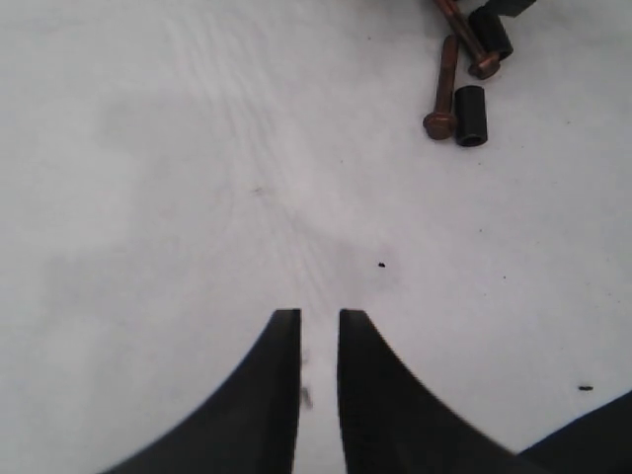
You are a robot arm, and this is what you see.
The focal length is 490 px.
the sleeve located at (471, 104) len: 0.038 m
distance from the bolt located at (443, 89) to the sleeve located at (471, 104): 0.021 m
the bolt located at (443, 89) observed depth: 0.316 m
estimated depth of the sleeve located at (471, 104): 0.307 m
